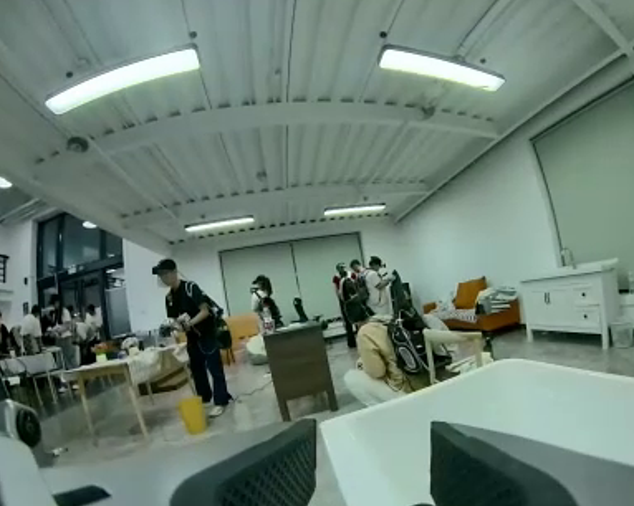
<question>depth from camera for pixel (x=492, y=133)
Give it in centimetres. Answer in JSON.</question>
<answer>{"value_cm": 274}</answer>
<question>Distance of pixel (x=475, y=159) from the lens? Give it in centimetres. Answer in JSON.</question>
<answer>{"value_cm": 348}</answer>
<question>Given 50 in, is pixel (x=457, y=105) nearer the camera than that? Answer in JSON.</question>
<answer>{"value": false}</answer>
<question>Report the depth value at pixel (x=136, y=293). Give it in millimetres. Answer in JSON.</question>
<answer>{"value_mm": 4451}</answer>
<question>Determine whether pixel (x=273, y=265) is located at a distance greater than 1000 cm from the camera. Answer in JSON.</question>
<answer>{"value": false}</answer>
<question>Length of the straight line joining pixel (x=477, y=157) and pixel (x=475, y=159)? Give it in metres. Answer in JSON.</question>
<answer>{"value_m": 0.04}</answer>
